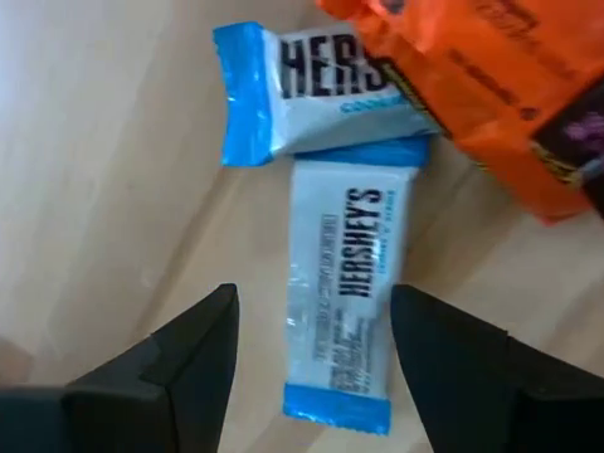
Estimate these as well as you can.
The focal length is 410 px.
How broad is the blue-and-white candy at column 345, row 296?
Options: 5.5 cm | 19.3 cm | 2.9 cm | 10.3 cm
2.9 cm
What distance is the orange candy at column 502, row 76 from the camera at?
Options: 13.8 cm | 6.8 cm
6.8 cm
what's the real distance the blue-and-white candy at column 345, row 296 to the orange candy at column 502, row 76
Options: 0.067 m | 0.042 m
0.067 m
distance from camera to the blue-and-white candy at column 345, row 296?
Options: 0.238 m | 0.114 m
0.114 m
